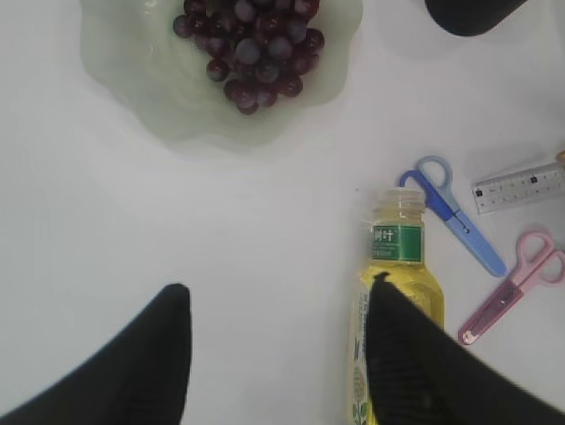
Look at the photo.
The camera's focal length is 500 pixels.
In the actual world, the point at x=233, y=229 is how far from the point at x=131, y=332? 33.9 centimeters.
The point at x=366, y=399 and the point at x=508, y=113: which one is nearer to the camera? The point at x=366, y=399.
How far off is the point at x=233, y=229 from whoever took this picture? 43.2 centimeters.
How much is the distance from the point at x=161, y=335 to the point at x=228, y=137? 33.4 centimeters.
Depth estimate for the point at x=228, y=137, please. 41.5 centimeters.
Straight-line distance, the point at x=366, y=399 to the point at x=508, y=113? 28.3 centimeters.
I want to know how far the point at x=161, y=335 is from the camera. 9.3 centimeters.
